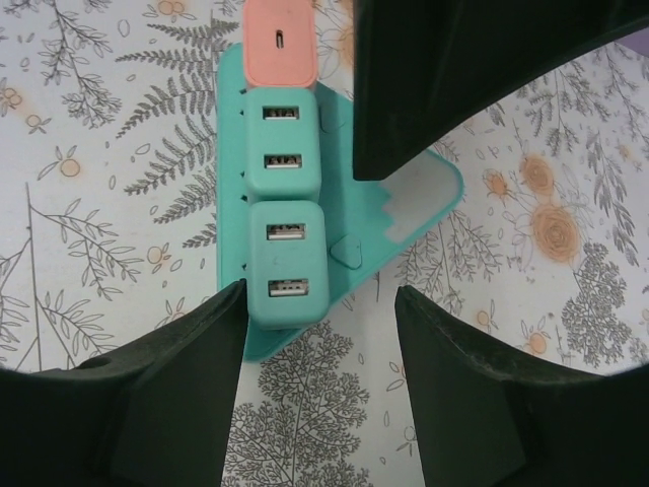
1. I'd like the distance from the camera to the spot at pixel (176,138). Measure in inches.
It's about 8.1 inches away.
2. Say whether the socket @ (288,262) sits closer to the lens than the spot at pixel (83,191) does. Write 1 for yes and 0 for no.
1
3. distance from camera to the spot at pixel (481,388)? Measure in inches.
It's 2.6 inches away.
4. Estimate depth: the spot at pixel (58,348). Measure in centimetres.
16.8 centimetres, roughly.
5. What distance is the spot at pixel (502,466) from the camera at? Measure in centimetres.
About 6.5 centimetres from the camera.
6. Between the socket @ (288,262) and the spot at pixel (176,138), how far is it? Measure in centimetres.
About 12.0 centimetres, straight-line.
